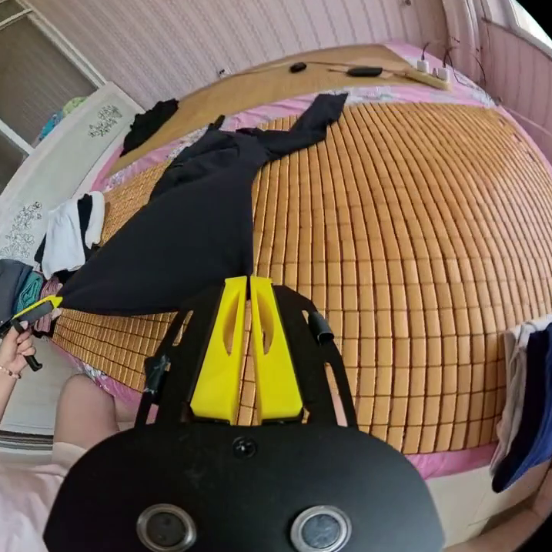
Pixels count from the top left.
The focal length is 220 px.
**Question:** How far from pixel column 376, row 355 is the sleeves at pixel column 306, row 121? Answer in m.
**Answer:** 0.603 m

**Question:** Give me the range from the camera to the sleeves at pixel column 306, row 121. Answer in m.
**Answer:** 0.529 m

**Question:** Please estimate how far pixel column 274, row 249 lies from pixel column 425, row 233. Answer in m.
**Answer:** 0.279 m

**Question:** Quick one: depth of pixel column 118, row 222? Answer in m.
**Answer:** 0.700 m

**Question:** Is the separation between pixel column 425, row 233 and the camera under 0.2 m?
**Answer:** Nope

